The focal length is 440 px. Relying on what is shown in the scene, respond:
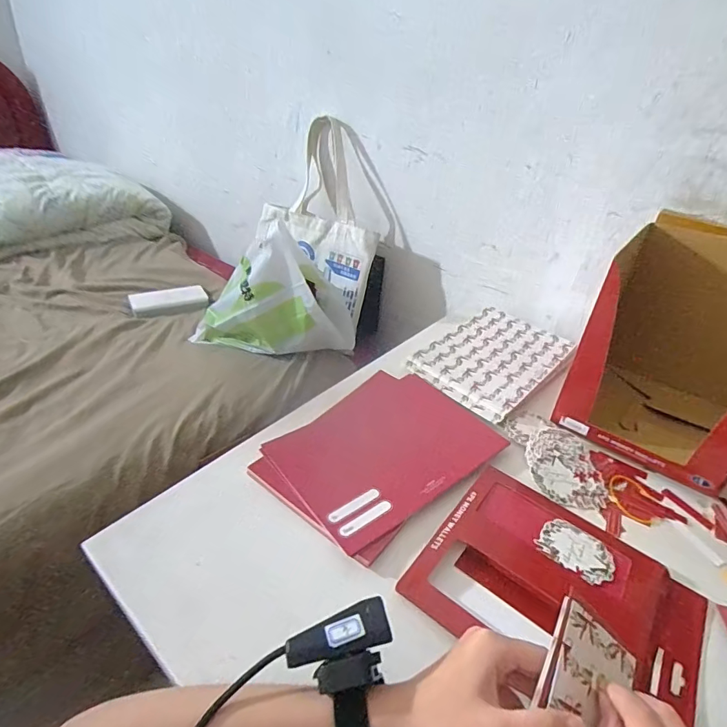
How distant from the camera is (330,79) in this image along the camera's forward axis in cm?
92.8

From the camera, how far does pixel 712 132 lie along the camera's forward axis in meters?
0.591

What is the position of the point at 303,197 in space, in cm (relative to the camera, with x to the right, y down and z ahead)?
(-13.8, -38.4, 100.9)

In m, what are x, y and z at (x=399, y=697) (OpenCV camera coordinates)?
(0.023, 0.213, 0.278)

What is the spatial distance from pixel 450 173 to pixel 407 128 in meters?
0.132

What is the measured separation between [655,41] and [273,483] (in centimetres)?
76.7

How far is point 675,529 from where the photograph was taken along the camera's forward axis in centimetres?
49.1

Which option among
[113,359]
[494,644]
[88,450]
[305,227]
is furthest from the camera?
[305,227]

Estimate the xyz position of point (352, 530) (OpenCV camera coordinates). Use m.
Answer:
(-0.011, 0.169, 0.441)

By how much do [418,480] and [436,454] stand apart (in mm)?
48

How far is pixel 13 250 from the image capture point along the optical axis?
1.169m

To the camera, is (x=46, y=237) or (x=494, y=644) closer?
(x=494, y=644)

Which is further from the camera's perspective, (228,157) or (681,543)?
(228,157)

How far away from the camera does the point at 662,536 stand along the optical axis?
481 mm

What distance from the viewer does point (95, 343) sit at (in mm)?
892

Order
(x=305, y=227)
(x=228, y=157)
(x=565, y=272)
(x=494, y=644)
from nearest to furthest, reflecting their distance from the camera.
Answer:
(x=494, y=644), (x=565, y=272), (x=305, y=227), (x=228, y=157)

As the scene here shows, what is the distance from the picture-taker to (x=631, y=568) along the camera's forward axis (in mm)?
426

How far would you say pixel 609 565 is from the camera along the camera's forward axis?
426mm

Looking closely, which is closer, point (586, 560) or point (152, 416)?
point (586, 560)

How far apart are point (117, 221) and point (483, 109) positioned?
108.6 centimetres

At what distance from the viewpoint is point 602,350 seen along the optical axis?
1.766ft

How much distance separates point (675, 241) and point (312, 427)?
0.585 meters

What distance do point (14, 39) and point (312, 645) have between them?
196.3 cm
